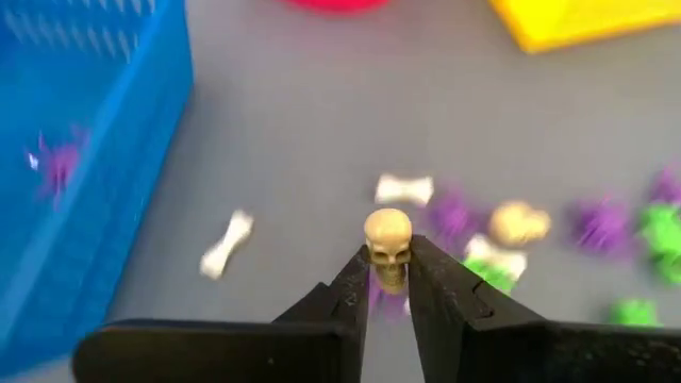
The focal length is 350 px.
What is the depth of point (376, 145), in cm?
16.7
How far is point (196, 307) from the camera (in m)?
0.131
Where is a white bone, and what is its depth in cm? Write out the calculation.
Location: (396, 189)
Edges: (377, 189), (433, 190)
Size in pixels = √((433 - 377)² + (190 - 189)²) = 56 px
True size ≈ 2.6 cm
Depth = focal length × true size / size in pixels = 350 × 2.6 / 56 = 16.2 cm
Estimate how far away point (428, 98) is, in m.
0.182
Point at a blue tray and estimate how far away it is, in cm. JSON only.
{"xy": [98, 78], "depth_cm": 16.4}
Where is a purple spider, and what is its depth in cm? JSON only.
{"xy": [601, 228], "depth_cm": 15.4}
